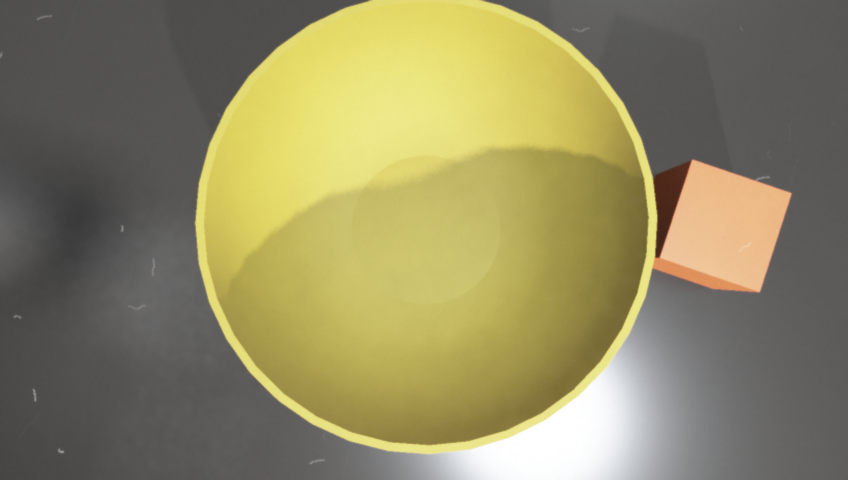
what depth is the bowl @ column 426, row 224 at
The bowl @ column 426, row 224 appears at a camera distance of 29.3 cm.
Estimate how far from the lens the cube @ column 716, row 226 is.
The distance from the camera to the cube @ column 716, row 226 is 25.5 cm.
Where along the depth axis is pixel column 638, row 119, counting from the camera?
Pixel column 638, row 119 is at a depth of 29.9 cm.
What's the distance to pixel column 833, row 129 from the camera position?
The camera is separated from pixel column 833, row 129 by 29.8 cm.
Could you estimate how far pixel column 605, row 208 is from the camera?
From where the picture was taken, pixel column 605, row 208 is about 26.1 cm away.
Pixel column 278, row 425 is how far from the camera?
From the lens, pixel column 278, row 425 is about 29.3 cm away.
